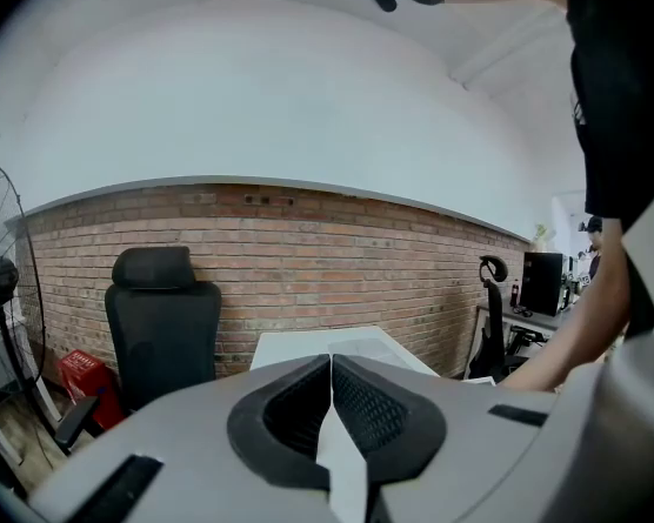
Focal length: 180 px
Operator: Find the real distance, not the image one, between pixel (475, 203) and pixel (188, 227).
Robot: approximately 1705 mm
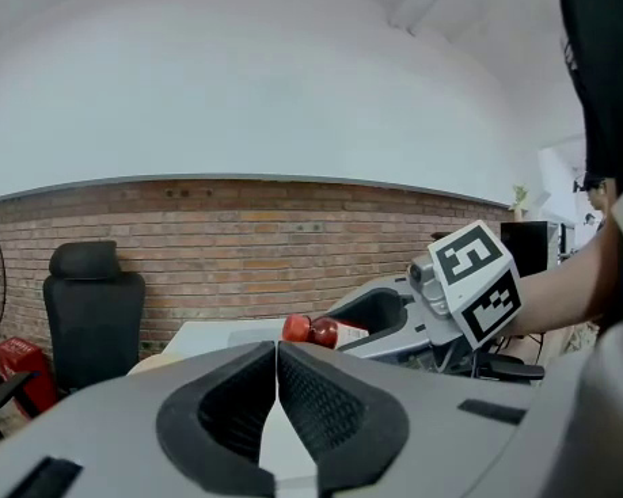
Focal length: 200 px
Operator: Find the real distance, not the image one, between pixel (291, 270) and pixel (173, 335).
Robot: approximately 687 mm
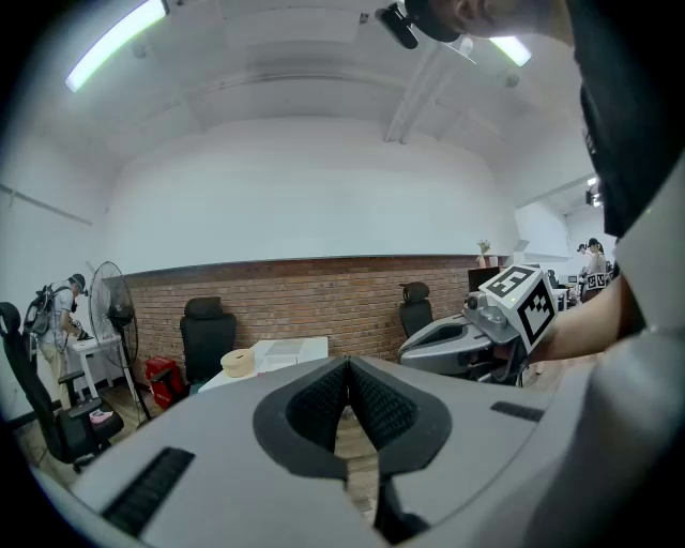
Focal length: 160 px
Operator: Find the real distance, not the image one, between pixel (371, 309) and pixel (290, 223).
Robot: approximately 1035 mm
